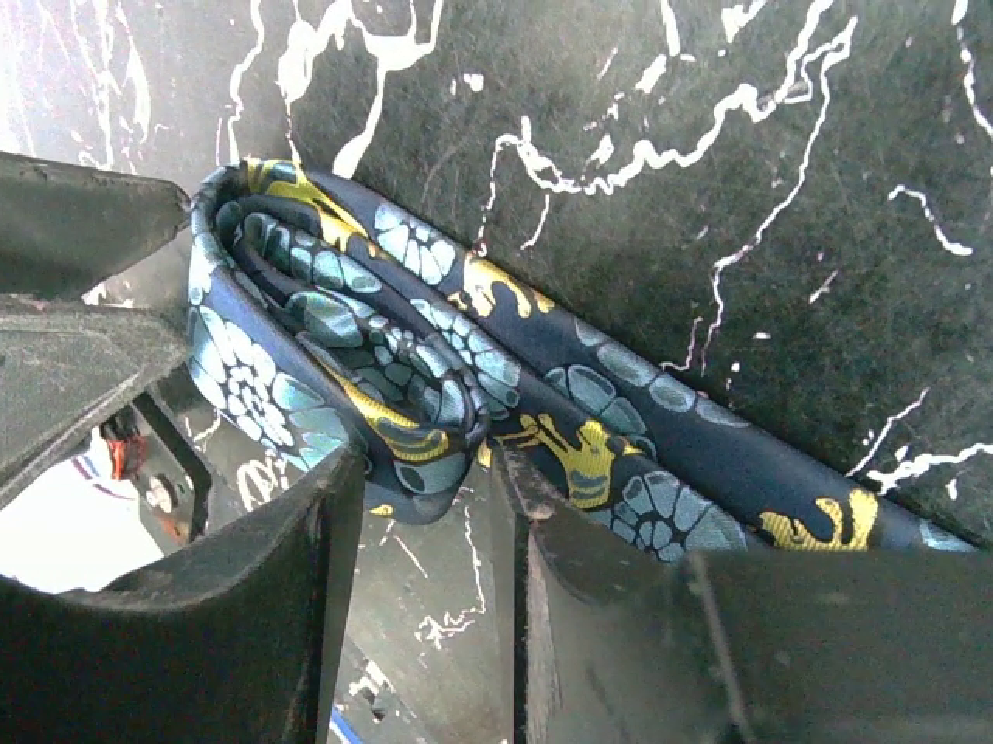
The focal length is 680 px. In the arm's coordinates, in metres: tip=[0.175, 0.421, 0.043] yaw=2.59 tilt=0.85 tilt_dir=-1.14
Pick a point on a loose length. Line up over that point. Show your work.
Loose length: pixel (730, 467)
Where the gripper would land: (421, 458)
Error right in the picture ≈ 0.059 m
Error up in the picture ≈ 0.014 m
Picture right, in the arm's axes = (cos(yaw), sin(yaw)) = (cos(2.59), sin(2.59)) = (-0.852, 0.524)
Picture up, in the arm's axes = (-sin(yaw), cos(yaw)) = (-0.524, -0.852)
Move = error right × picture right + error up × picture up = 0.059 × (-0.852, 0.524) + 0.014 × (-0.524, -0.852) = (-0.058, 0.019) m
Target = tip + move = (0.175, 0.421) + (-0.058, 0.019) = (0.117, 0.440) m
Length of the move = √((-0.058)² + 0.019²) = 0.061 m
Lined up before the move (within 0.02 m)? 0.061 ≥ 0.02, so no
